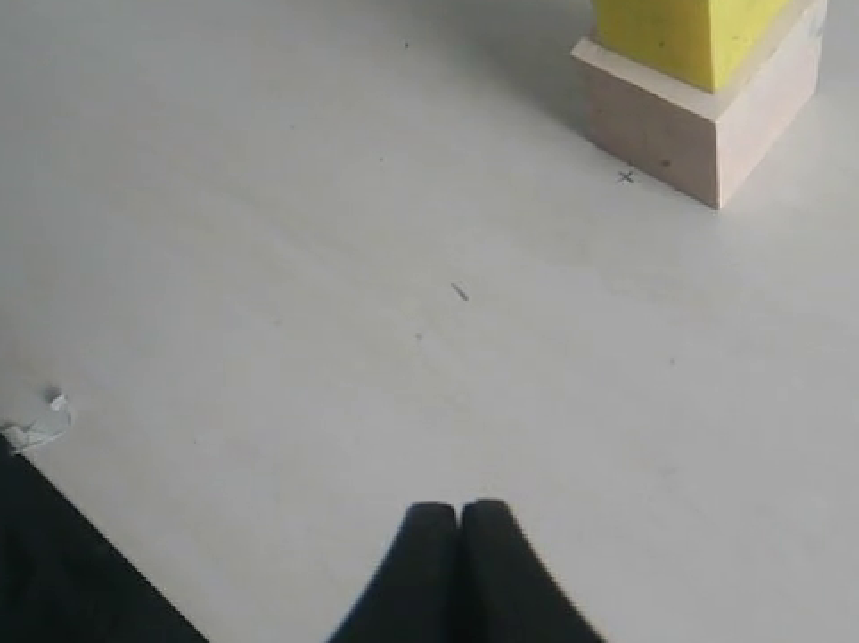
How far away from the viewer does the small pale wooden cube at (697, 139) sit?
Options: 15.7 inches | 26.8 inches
15.7 inches
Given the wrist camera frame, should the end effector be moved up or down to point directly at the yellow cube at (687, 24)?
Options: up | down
up
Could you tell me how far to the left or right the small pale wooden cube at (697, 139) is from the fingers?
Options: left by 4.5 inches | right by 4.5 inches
right by 4.5 inches
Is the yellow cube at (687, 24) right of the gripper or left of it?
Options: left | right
right
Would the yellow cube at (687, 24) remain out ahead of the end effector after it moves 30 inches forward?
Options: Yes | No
No
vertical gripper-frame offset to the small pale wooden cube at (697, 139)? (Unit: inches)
Up by 0.5 inches
